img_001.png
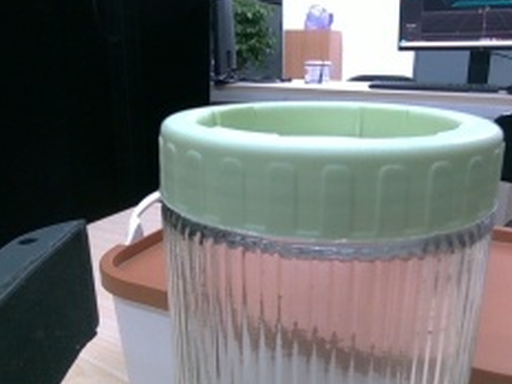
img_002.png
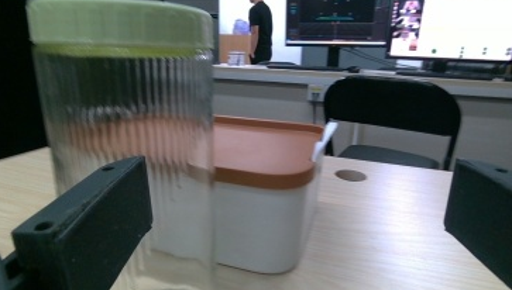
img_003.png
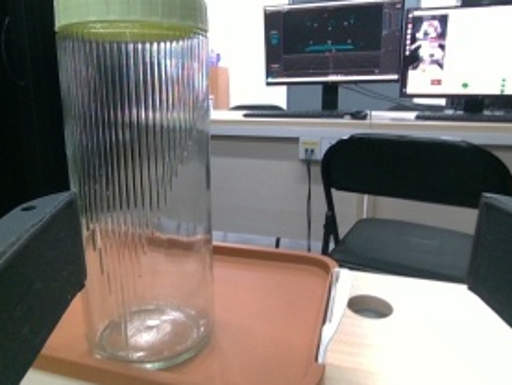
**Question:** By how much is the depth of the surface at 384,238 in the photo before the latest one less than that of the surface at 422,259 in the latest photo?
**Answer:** 74.8 centimeters

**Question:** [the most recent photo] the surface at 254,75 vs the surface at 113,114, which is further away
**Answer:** the surface at 254,75

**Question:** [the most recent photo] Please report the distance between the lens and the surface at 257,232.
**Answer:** 169.5 centimeters

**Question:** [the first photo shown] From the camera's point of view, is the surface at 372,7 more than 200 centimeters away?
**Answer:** yes

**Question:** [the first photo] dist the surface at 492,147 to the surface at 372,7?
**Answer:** 453.4 centimeters

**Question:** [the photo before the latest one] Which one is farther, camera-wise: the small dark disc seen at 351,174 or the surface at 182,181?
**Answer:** the small dark disc seen at 351,174

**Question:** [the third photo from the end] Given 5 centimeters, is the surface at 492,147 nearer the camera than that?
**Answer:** no

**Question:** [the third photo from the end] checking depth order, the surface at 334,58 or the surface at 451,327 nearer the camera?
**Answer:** the surface at 451,327

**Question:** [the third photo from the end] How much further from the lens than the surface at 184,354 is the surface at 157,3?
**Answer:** 142.8 centimeters

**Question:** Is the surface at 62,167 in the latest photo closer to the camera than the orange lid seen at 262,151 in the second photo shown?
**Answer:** no

